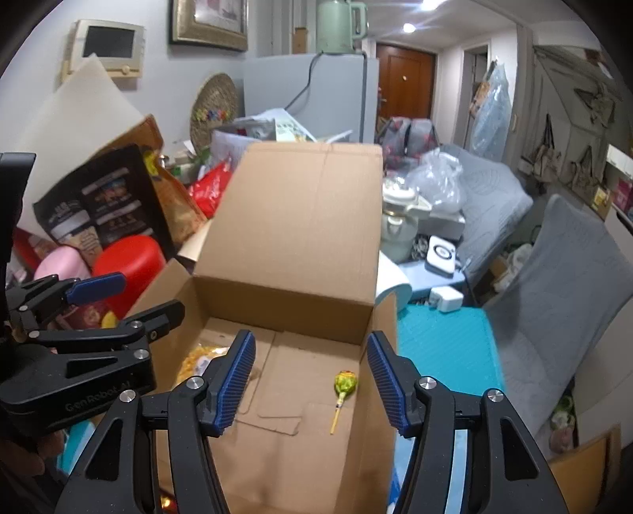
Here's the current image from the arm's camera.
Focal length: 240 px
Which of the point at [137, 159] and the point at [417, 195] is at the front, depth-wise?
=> The point at [137, 159].
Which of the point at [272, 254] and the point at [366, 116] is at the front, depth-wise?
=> The point at [272, 254].
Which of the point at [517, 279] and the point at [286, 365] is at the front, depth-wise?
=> The point at [286, 365].
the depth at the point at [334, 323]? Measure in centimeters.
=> 29.8 centimetres.
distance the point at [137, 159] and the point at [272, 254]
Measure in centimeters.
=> Just about 22.5 centimetres.
